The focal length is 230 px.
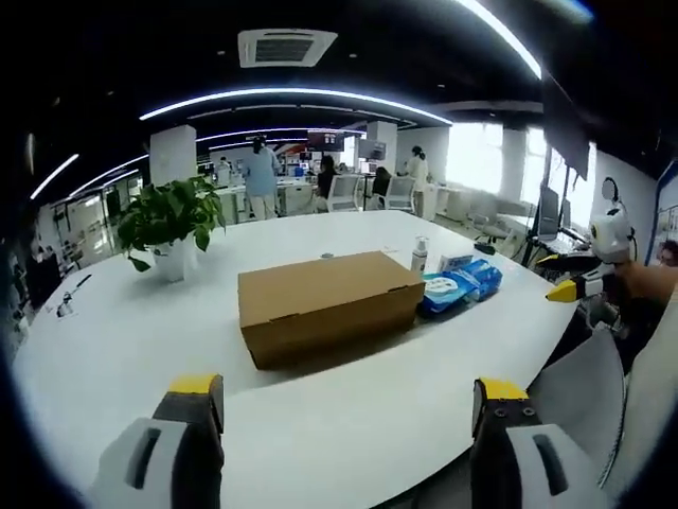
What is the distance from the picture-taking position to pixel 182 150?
3.500m

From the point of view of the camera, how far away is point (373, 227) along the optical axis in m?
0.982

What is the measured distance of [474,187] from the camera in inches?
164.95

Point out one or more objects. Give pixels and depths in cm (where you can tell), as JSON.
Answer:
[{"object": "small white bottle", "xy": [420, 255], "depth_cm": 49.6}, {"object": "brown cardboard shoe box", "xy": [326, 303], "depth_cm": 31.0}, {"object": "white table", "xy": [127, 339]}, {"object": "potted plant", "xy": [170, 228], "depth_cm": 41.4}]

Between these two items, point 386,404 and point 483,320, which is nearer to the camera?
point 386,404

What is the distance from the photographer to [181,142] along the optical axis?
338.5 centimetres

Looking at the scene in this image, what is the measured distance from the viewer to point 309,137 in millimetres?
2791

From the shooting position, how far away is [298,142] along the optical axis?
5670mm

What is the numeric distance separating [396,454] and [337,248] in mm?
629

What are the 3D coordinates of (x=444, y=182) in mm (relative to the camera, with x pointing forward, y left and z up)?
(4819, -2342, 2309)

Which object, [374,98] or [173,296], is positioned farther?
[374,98]

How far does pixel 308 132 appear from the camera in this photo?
2.753m

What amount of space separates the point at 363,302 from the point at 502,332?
12.34 inches

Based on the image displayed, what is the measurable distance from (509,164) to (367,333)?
4977 millimetres

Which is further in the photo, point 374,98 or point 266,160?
point 374,98

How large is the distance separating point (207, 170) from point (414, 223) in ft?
20.587

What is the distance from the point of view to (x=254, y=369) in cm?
29.9

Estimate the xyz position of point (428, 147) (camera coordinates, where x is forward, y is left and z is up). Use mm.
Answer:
(4953, -2094, 3408)
